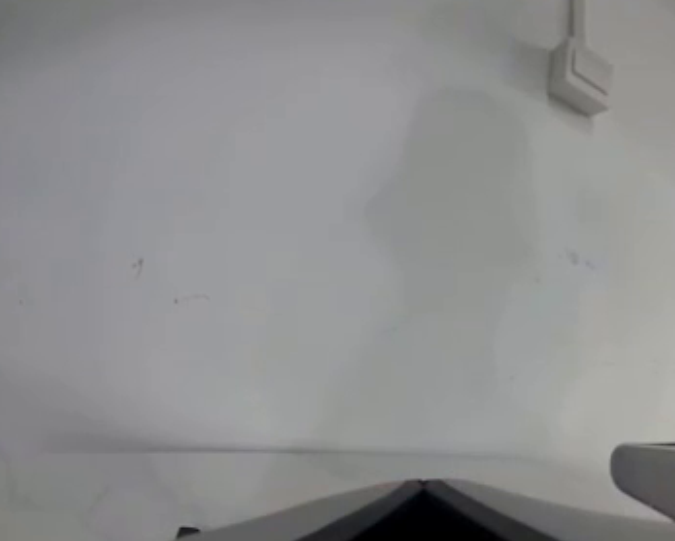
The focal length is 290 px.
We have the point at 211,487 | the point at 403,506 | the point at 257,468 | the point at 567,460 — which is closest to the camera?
the point at 403,506

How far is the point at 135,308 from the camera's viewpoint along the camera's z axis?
0.332 m

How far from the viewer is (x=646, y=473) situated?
0.164 ft

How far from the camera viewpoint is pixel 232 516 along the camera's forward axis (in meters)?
0.217

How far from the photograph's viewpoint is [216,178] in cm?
33.5

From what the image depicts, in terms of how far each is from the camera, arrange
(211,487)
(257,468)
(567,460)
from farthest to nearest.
1. (567,460)
2. (257,468)
3. (211,487)

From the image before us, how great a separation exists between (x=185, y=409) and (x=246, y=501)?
14.4 cm

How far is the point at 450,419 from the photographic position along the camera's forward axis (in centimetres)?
33.6

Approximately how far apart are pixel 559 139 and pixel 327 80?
1.027 ft

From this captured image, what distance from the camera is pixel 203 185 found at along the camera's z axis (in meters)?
0.335

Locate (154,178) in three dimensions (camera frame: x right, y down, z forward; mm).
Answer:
(-213, -112, 333)

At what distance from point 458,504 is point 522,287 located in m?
0.348

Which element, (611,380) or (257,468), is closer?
(257,468)

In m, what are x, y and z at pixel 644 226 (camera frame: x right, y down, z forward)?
(0.495, -0.107, 0.332)

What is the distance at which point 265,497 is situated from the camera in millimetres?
247

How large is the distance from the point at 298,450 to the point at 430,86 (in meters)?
0.483

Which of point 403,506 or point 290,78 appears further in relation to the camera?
point 290,78

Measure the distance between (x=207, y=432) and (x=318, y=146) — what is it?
0.366m

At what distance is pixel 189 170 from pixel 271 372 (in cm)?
25.0

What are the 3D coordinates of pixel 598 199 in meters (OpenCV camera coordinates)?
(0.372, -0.129, 0.334)

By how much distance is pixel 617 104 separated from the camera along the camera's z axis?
330 millimetres

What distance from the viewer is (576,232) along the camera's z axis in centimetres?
33.6
